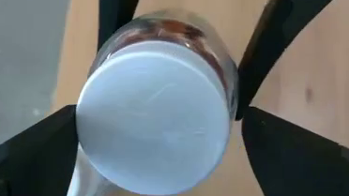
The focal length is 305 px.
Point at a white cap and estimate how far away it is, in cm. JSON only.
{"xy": [151, 128], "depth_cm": 9.3}
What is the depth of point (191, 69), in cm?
8.7
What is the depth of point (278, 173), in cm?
8.3
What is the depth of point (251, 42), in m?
0.120
